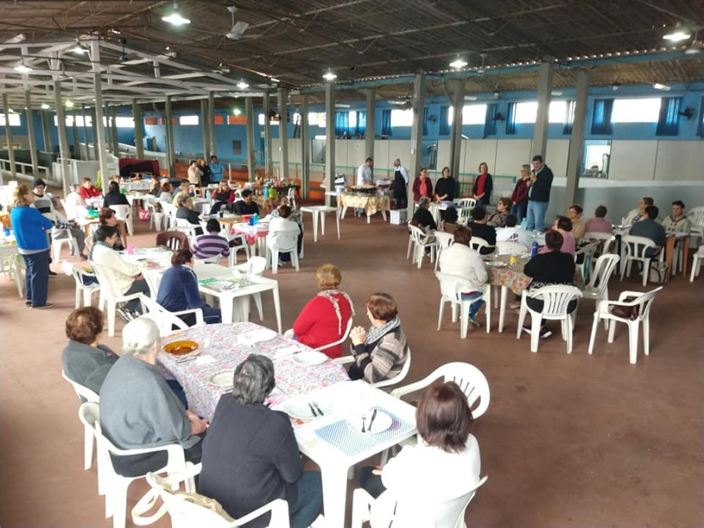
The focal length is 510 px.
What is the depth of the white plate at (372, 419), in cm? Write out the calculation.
Endpoints: (349, 425), (392, 418)
True size ≈ 18.9 cm
Apparent size = √((392 - 349)² + (425 - 418)²) = 44 px
Distance = focal length · true size / apparent size = 510 · 18.9 / 44 = 219.1 cm
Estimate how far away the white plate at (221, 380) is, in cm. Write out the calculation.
Endpoints: (210, 379), (233, 379)
True size ≈ 11.9 cm
Apparent size = 233 - 210 = 23 px
Distance = focal length · true size / apparent size = 510 · 11.9 / 23 = 263.9 cm
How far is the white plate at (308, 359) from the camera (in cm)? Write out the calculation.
Endpoints: (293, 360), (328, 357)
True size ≈ 19.3 cm
Apparent size = √((328 - 293)² + (360 - 357)²) = 35 px
Distance = focal length · true size / apparent size = 510 · 19.3 / 35 = 281.2 cm
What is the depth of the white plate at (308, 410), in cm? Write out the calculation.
Endpoints: (281, 407), (329, 412)
True size ≈ 22.3 cm
Apparent size = √((329 - 281)² + (412 - 407)²) = 48 px
Distance = focal length · true size / apparent size = 510 · 22.3 / 48 = 236.9 cm
